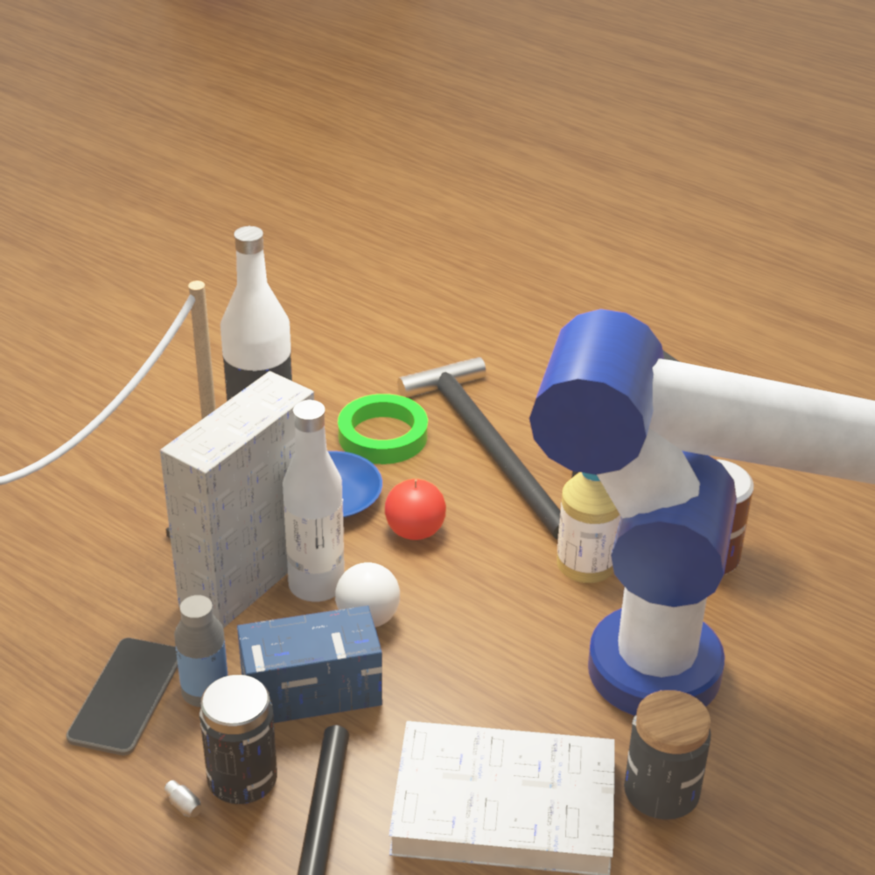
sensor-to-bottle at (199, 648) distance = 1.47 metres
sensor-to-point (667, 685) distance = 1.50 metres
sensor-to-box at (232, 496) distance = 1.53 metres
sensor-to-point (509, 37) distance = 2.79 metres
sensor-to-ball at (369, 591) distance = 1.57 metres
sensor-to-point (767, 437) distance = 1.40 metres
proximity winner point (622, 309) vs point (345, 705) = point (345, 705)
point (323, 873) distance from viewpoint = 1.35 metres
